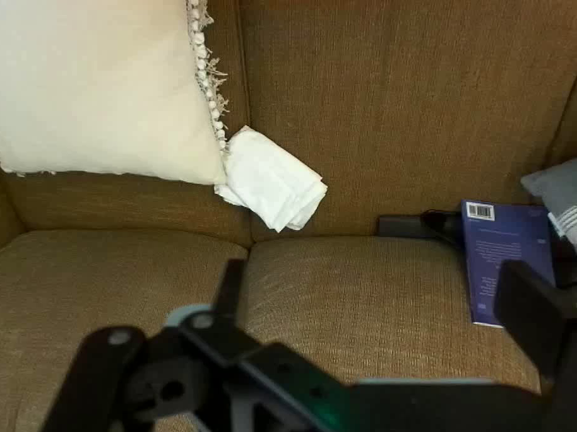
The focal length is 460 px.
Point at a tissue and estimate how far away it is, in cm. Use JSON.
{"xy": [275, 180], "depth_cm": 85.6}
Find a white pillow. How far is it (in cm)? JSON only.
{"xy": [90, 81], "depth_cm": 71.3}
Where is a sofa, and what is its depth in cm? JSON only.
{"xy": [411, 114], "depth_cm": 77.1}
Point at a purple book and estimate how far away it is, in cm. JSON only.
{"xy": [497, 240], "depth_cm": 76.4}
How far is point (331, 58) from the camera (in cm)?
75.1
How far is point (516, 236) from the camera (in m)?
0.768
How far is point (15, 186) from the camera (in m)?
1.008
